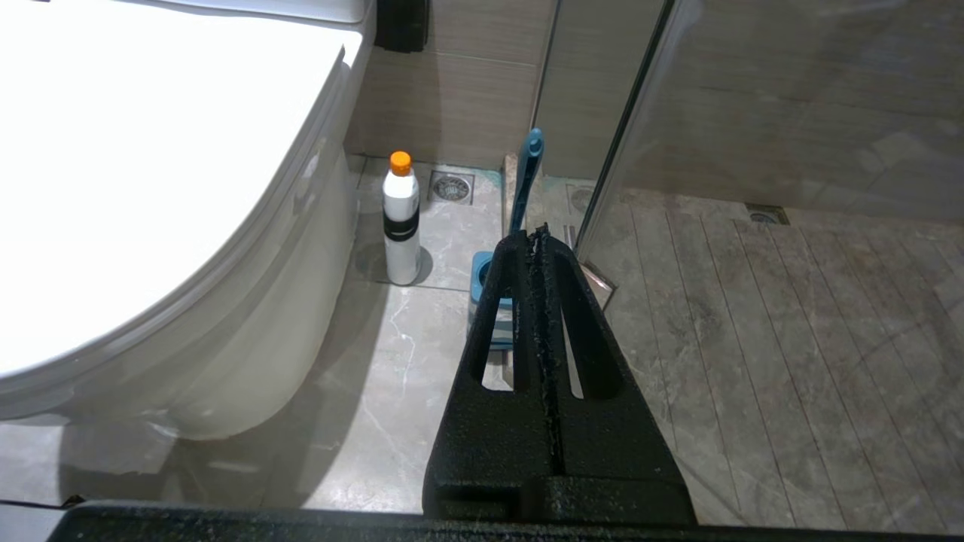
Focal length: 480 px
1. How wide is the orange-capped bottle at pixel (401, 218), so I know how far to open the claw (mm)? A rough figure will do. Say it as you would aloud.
Fifty-four millimetres
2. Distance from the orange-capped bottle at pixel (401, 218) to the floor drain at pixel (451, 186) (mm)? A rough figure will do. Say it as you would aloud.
Two hundred eighty-six millimetres
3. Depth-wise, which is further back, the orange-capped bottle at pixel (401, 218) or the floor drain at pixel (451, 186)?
The floor drain
